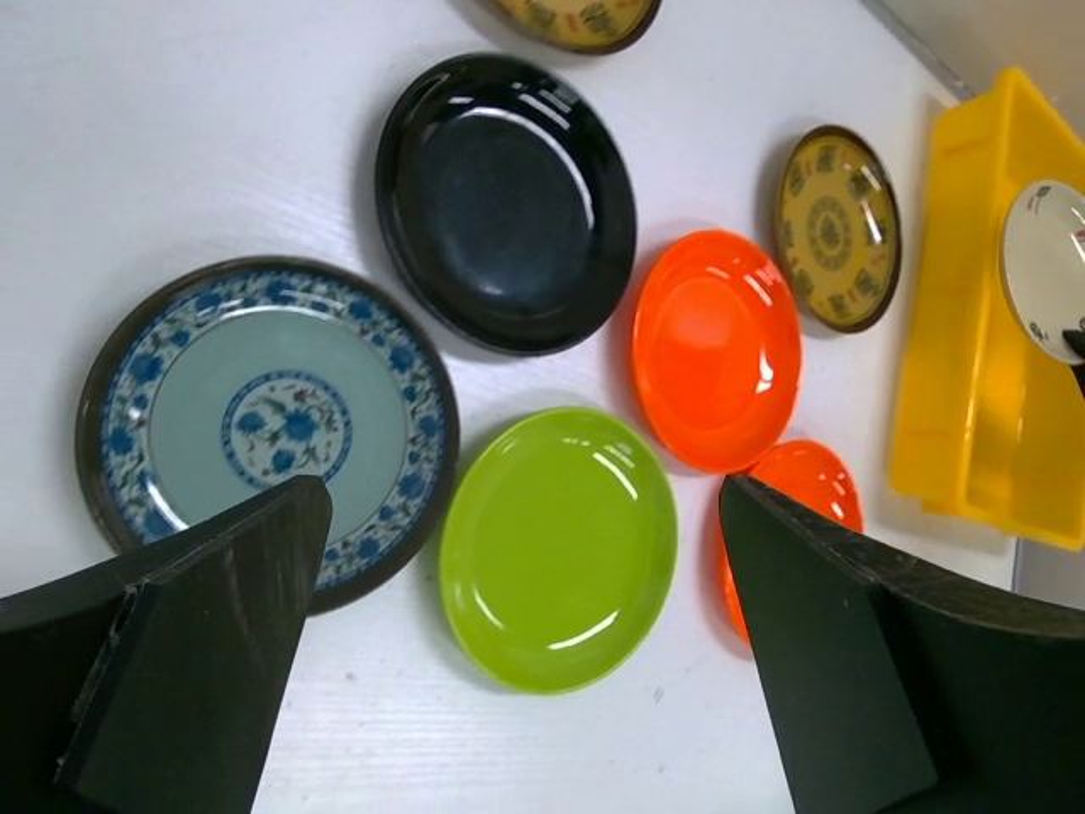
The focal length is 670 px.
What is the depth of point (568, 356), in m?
0.37
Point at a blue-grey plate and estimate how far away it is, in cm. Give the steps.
Position in the image: (261, 372)
Opposite edges: (94, 366), (451, 479)
Size in pixels = sqrt((451 - 94)**2 + (479 - 366)**2) = 374 px
Real size ~ 14.9 cm
Depth = focal length * real size / size in pixels = 670 * 14.9 / 374 = 26.7 cm
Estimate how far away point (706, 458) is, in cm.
41.0
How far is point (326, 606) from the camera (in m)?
0.28
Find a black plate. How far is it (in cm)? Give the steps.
Position in the image: (506, 211)
Opposite edges: (506, 56), (506, 350)
Size in pixels = 350 - 56 = 294 px
Real size ~ 14.6 cm
Depth = focal length * real size / size in pixels = 670 * 14.6 / 294 = 33.3 cm
